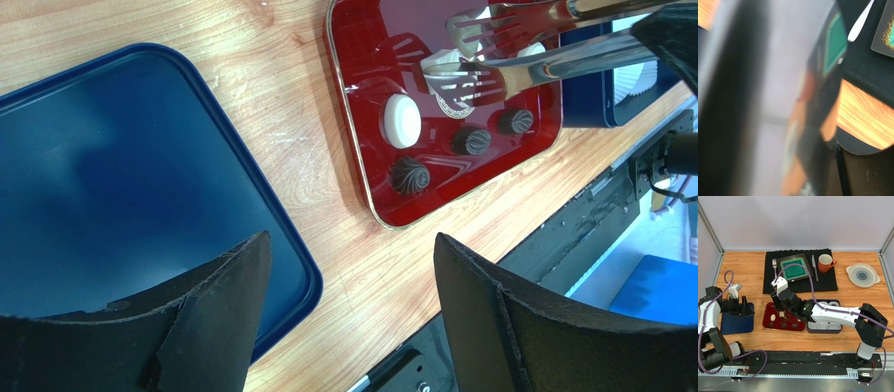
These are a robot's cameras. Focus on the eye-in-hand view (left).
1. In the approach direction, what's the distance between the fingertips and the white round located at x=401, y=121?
12.4 centimeters
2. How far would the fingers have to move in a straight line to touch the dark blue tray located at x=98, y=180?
13.3 centimeters
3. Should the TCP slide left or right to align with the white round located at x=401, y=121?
right
